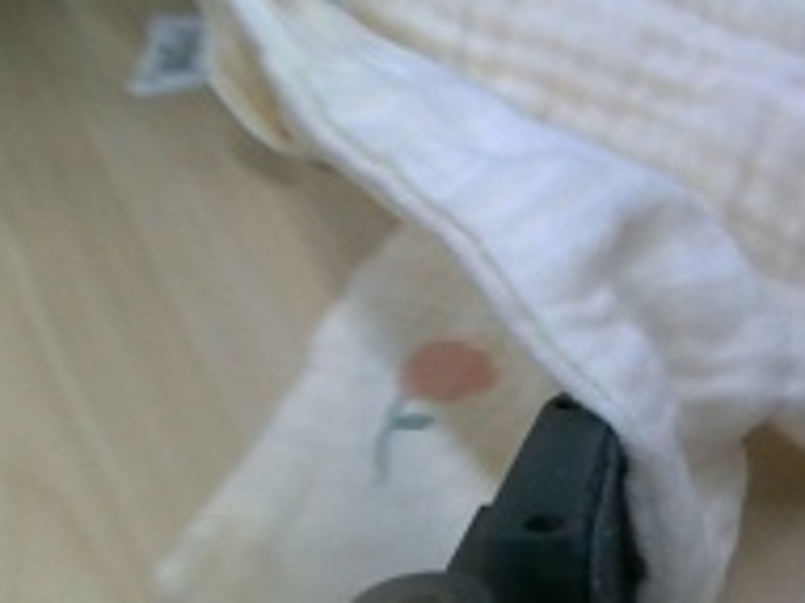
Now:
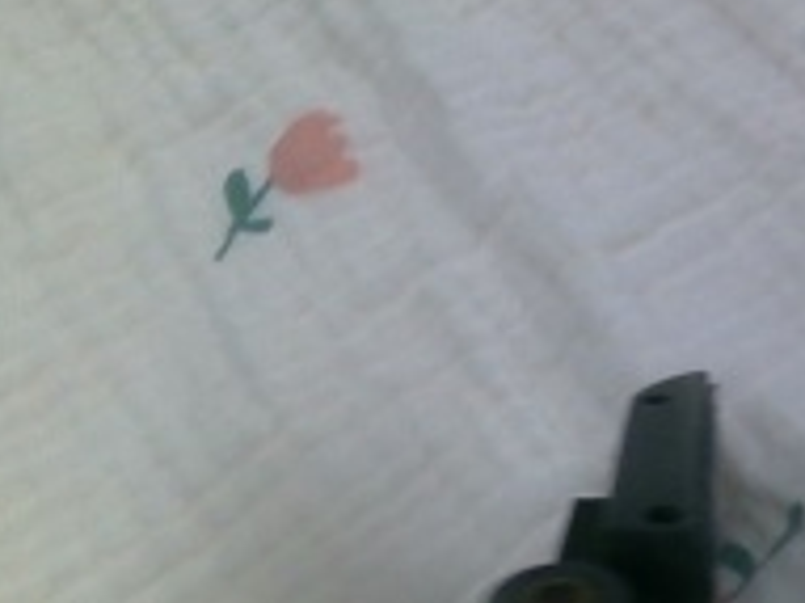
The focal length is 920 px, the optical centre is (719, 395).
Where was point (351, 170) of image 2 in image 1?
hidden
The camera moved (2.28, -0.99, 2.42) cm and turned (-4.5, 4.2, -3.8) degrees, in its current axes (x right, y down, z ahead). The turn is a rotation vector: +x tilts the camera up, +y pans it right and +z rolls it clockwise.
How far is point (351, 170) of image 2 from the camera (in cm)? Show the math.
Same point in image 1: hidden, so can't triangulate
Estimated depth: about 14.0 cm
